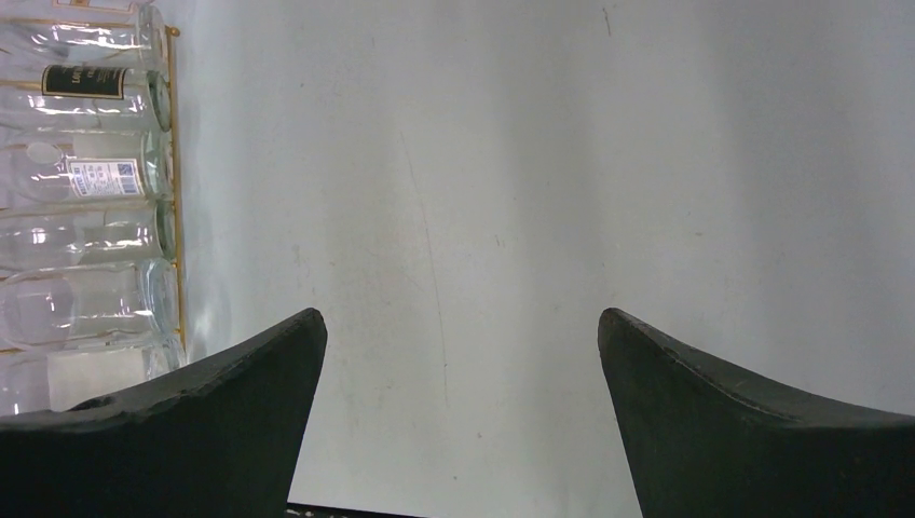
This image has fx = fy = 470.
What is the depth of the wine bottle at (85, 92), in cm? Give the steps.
Physical size ≈ 7.8 cm
Endpoints: (85, 66), (85, 131)
Size in the image = 131 − 66 = 65 px
Depth = focal length × physical size / size in the image = 470 × 7.8 / 65 = 56.4 cm
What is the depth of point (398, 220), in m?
0.44
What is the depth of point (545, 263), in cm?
37.1
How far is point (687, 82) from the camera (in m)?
0.33
